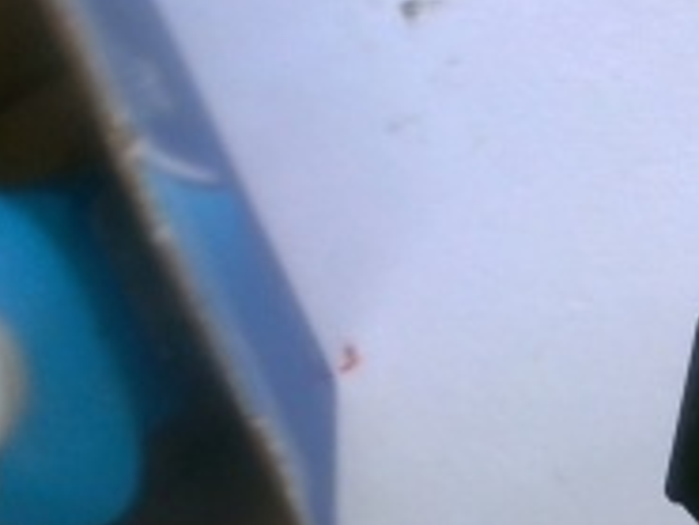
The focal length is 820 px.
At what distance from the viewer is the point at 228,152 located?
1.046ft

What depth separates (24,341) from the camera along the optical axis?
16.1cm

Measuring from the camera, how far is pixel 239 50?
1.028 feet

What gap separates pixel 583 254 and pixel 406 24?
0.366 feet

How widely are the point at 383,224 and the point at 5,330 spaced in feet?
0.617

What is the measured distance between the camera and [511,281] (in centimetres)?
33.3

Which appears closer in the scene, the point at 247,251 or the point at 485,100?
the point at 247,251

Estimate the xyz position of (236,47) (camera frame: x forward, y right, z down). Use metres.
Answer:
(0.313, -0.043, -0.081)

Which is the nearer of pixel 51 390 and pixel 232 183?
pixel 51 390

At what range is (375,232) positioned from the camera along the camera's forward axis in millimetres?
327

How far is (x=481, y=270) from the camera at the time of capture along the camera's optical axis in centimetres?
33.2

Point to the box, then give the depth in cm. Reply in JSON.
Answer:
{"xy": [202, 251], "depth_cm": 17.9}

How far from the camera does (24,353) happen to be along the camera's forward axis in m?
0.161

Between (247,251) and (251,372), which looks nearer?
(251,372)

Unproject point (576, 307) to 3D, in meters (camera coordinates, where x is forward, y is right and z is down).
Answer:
(0.336, 0.088, 0.018)

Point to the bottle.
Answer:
(13, 364)

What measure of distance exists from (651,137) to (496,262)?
72mm

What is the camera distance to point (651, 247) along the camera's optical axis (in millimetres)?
334

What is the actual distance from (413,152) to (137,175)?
6.97 inches
